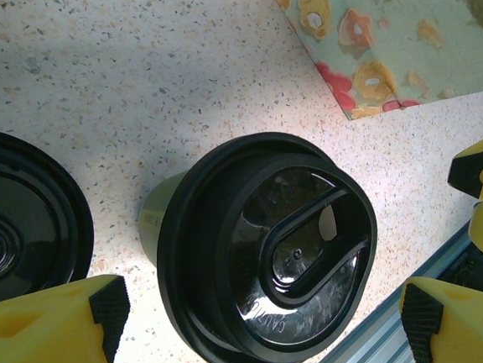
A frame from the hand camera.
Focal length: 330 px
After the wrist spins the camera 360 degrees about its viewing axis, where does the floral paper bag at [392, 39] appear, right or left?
Right.
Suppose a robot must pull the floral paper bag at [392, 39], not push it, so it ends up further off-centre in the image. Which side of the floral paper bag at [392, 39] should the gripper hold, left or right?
Right.
